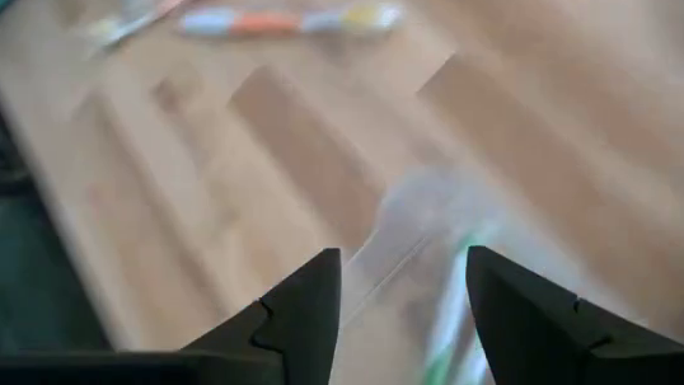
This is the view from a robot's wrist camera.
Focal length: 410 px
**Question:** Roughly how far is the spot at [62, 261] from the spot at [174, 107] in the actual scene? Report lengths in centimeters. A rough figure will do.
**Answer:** 16 cm

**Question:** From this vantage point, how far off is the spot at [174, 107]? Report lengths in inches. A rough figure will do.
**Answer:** 13 in

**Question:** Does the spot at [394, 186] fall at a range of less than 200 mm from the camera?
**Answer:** nope

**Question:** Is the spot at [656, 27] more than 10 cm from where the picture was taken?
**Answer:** yep

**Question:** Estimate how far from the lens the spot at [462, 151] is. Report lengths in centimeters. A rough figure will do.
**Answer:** 24 cm

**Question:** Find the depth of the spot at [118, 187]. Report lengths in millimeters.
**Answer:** 345 mm

